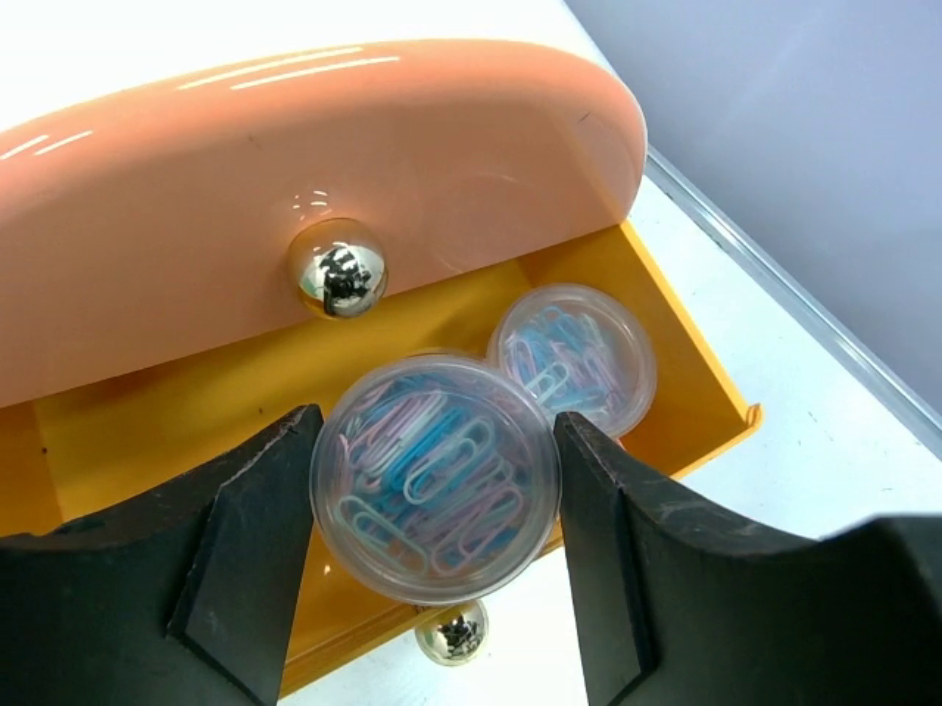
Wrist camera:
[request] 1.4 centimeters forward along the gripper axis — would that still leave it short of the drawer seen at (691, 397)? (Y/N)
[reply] Y
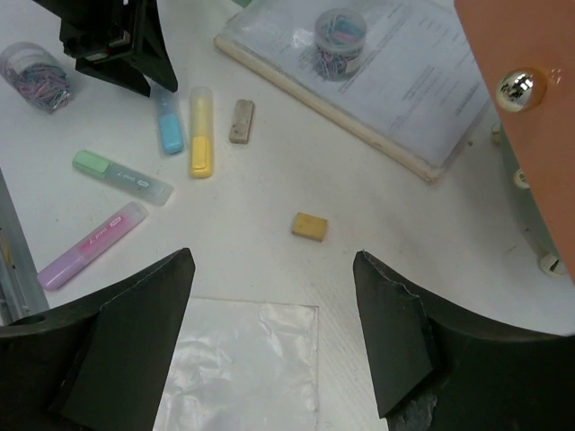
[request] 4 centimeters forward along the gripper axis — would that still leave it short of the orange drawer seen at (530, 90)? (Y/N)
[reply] Y
